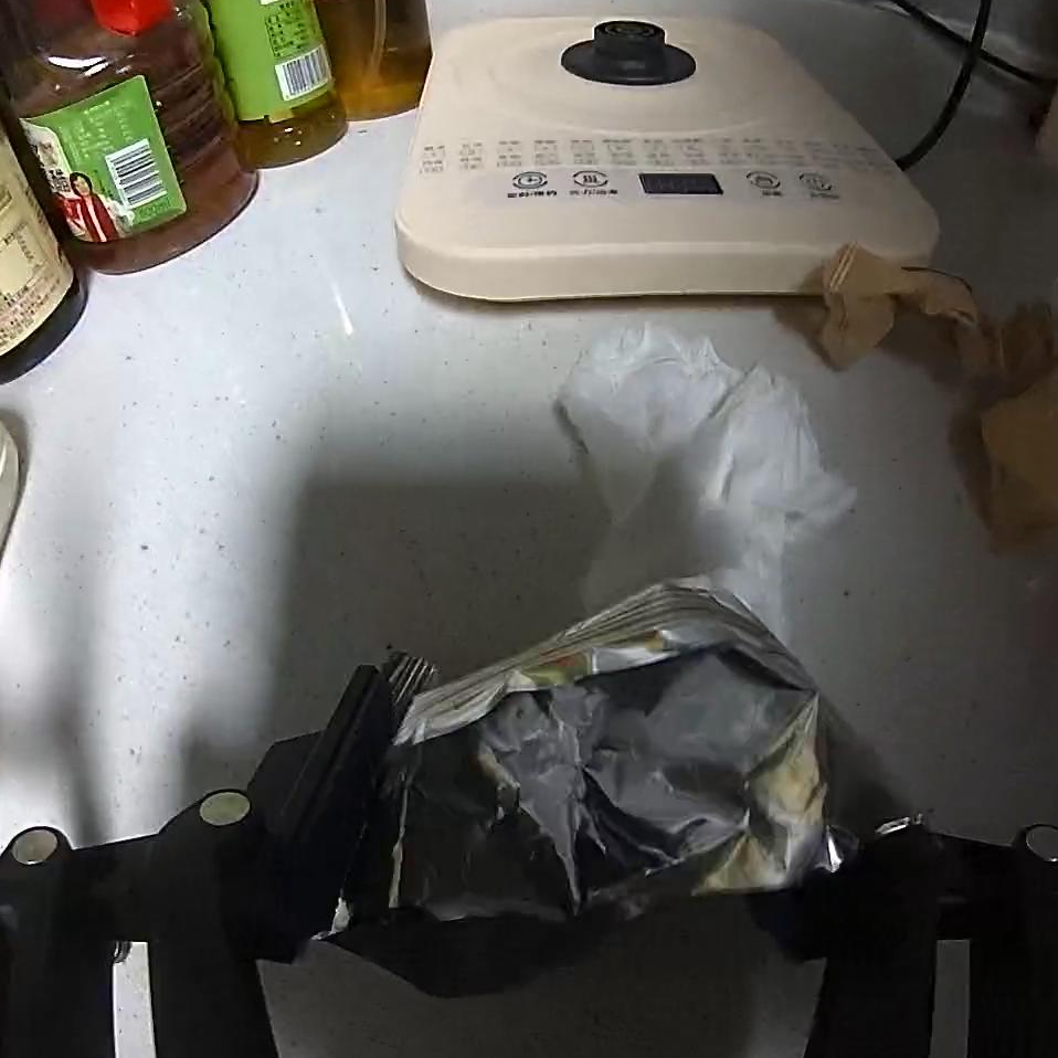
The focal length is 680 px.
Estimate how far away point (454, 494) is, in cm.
15.8
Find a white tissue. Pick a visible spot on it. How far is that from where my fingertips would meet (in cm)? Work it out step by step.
Where the fingertips would meet: pixel (535, 687), depth ≈ 13.1 cm
White tissue: pixel (701, 451), depth ≈ 14.5 cm
Forward = object depth − fingertip depth = 14.5 − 13.1 = 1.4 cm
Right of the fingertips ≈ 3.6 cm
Down from the fingertips ≈ -4.8 cm
Total distance = √(forward² + right² + down²) = √(1.4² + 3.6² + (-4.8)²) = 6.2 cm
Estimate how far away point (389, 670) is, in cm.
13.2
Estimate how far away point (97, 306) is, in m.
0.214
